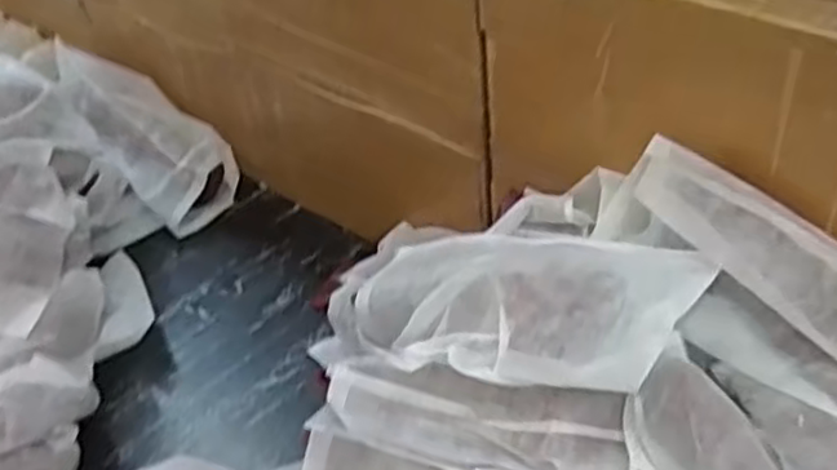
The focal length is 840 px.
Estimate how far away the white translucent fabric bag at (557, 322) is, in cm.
63.4
